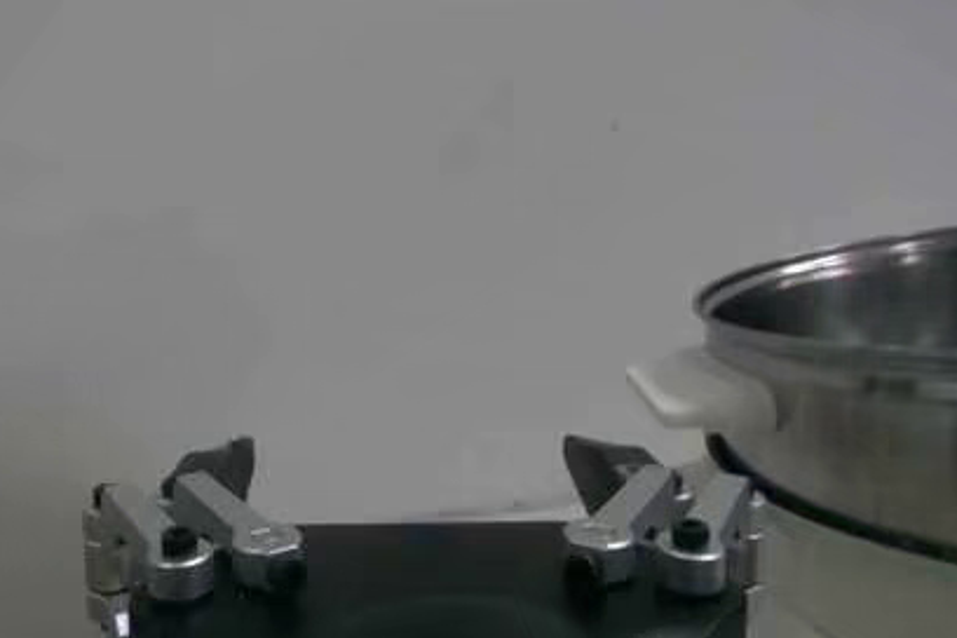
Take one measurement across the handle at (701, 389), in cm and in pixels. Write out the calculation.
True span ≈ 5.8 cm
Edges: (636, 389), (768, 389)
Span in pixels = 768 − 636 = 132 px
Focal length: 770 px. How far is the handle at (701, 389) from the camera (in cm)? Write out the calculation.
Distance = focal length × true span / span in pixels = 770 × 5.8 / 132 = 33.8 cm
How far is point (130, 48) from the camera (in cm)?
68.2
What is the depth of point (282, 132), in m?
0.68
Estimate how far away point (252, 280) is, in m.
0.69
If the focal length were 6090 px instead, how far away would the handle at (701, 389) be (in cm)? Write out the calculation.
Distance = focal length × true span / span in pixels = 6090 × 5.8 / 132 = 267.6 cm
